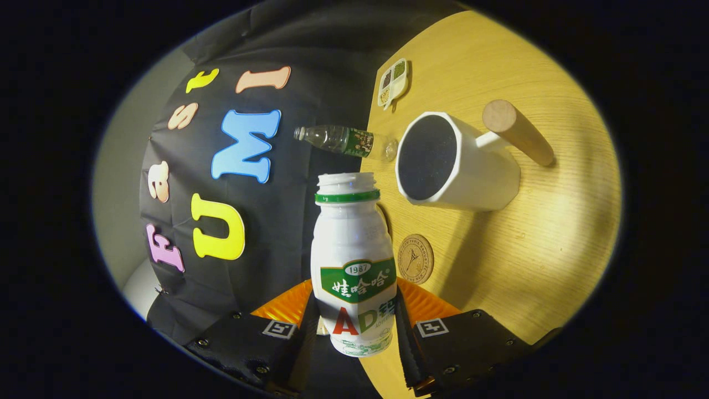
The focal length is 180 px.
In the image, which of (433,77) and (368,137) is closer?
(433,77)

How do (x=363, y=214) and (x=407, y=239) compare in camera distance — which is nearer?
(x=363, y=214)

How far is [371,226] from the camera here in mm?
96

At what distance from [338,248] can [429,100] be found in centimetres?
33.4

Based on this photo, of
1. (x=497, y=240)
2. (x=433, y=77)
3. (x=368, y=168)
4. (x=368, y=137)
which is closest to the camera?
(x=497, y=240)

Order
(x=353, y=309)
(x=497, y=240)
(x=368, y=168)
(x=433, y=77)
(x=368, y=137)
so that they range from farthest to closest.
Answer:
(x=368, y=168)
(x=368, y=137)
(x=433, y=77)
(x=497, y=240)
(x=353, y=309)

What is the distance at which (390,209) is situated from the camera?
391mm

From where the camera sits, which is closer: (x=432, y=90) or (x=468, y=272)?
(x=468, y=272)

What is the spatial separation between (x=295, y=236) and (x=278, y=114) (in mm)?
579

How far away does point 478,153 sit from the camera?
9.3cm

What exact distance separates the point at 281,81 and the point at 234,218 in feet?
2.350

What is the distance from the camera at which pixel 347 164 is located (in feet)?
2.342

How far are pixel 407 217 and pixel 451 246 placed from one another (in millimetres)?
128

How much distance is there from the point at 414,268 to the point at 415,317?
0.205 metres

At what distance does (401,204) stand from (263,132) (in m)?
0.620

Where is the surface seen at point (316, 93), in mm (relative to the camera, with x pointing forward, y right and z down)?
(630, -189, -544)

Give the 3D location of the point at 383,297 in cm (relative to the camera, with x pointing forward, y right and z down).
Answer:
(9.6, 1.5, 6.9)

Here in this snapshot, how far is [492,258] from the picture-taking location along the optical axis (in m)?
0.137

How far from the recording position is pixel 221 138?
20.74 inches

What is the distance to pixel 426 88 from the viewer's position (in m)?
0.269

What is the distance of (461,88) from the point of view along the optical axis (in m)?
0.178

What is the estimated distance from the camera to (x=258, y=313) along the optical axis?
7.1 centimetres

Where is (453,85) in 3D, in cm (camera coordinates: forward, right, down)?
(19.4, 15.1, -21.4)
